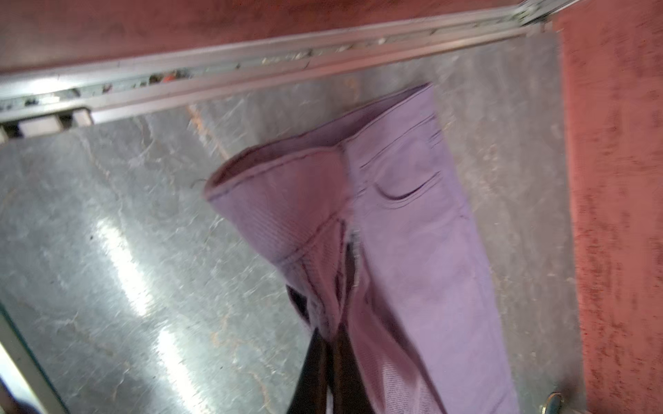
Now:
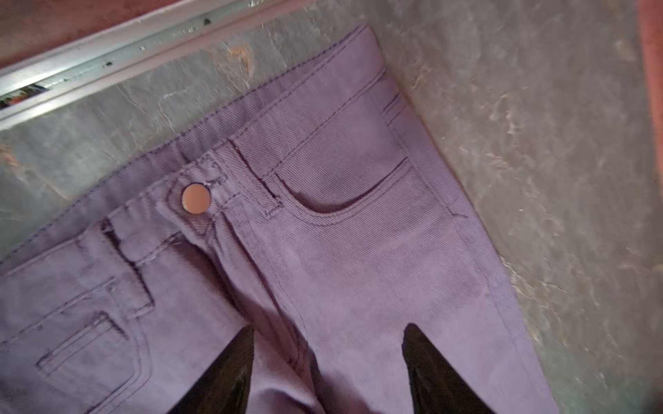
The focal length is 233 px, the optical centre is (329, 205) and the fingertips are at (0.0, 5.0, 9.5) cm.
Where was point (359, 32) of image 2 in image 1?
[428, 87]
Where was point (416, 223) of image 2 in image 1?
[439, 218]
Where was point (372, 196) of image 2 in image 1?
[417, 194]
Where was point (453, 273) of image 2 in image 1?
[457, 257]
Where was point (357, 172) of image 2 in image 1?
[410, 176]
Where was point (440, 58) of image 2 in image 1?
[461, 113]
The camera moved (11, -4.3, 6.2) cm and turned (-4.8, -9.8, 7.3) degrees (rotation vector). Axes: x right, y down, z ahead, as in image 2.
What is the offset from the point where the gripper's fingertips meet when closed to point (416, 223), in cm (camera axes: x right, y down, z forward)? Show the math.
In image 1: (439, 218)
Lens distortion: small
Without the rotation = (439, 218) rotated by (4.8, 9.8, -7.3) degrees = (492, 180)
Parallax in x = 492 − 416 = 76 px
Pixels from centre = 492 − 329 = 163 px
Depth = (focal length × move right − pixels from centre × move ahead) ÷ parallax = (233 × 11 − 163 × 6.2) ÷ 76 = (2563 − 1010.6) ÷ 76 = 1552.4 ÷ 76 = 20.4 cm
Right of the camera = (x − centre x) × depth ÷ focal length = (416 − 329) × 20.4 ÷ 233 = 7.6 cm
Down from the camera = (y − centre y) × depth ÷ focal length = (223 − 205) × 20.4 ÷ 233 = 1.6 cm
From the fingertips = (right, down, depth) − fingertips = (7.6, 1.6, 20.4) − (0.0, 5.0, 9.5) = (7.6, -3.4, 10.9) cm
Between the fingers? no
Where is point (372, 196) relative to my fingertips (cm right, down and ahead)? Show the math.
In image 1: (417, 194)
Lens distortion: small
Without the rotation = (417, 194) rotated by (4.8, 9.8, -7.3) degrees = (464, 158)
Parallax in x = 464 − 372 = 92 px
Pixels from centre = 464 − 329 = 135 px
Depth = (focal length × move right − pixels from centre × move ahead) ÷ parallax = (233 × 11 − 135 × 6.2) ÷ 92 = (2563 − 837) ÷ 92 = 1726 ÷ 92 = 18.8 cm
Right of the camera = (x − centre x) × depth ÷ focal length = (372 − 329) × 18.8 ÷ 233 = 3.5 cm
Down from the camera = (y − centre y) × depth ÷ focal length = (196 − 205) × 18.8 ÷ 233 = -0.7 cm
From the fingertips = (right, down, depth) − fingertips = (3.5, -0.7, 18.8) − (0.0, 5.0, 9.5) = (3.5, -5.7, 9.3) cm
Between the fingers? no
